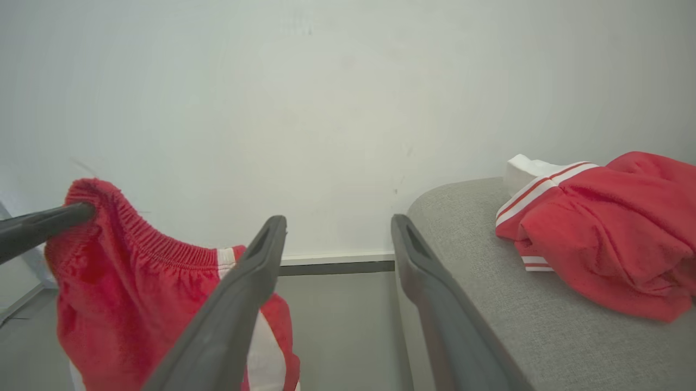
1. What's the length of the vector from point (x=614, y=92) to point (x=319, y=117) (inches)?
about 22.2 in
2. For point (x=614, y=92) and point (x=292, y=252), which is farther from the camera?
point (x=292, y=252)
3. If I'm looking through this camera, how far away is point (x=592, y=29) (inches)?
about 16.8 in
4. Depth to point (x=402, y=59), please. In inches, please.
about 18.8 in
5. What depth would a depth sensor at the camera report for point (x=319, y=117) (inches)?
about 21.3 in
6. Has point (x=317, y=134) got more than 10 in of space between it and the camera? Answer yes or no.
yes
